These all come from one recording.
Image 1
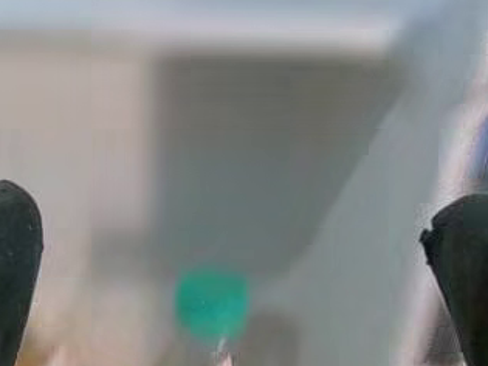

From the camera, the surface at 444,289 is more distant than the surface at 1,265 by 2.3 centimetres.
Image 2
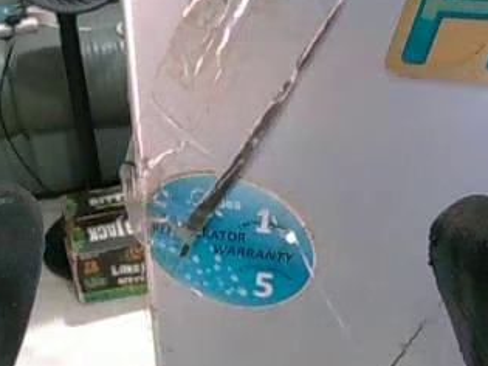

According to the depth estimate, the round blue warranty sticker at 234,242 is 28.3 centimetres from the camera.
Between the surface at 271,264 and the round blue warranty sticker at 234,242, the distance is 2.0 centimetres.
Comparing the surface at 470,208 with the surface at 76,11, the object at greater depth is the surface at 76,11.
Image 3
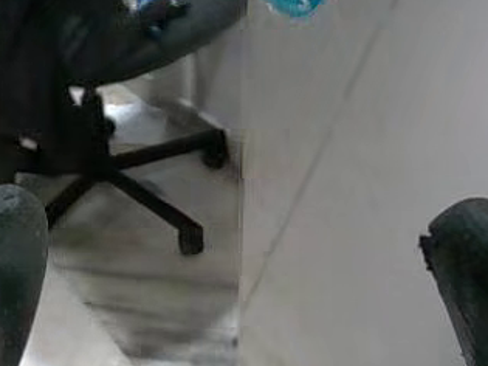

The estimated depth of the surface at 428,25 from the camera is 35.1 centimetres.
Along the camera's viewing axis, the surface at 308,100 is 43.7 centimetres out.
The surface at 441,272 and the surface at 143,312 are 103.9 centimetres apart.
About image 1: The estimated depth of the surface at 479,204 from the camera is 9.8 centimetres.
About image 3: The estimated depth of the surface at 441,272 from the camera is 10.3 centimetres.
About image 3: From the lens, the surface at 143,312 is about 109.8 centimetres away.
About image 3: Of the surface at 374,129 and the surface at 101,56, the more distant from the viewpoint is the surface at 101,56.
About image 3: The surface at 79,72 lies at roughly 91.2 centimetres from the camera.
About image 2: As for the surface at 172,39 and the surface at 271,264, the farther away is the surface at 271,264.
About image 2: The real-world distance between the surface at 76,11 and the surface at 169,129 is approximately 89.3 centimetres.
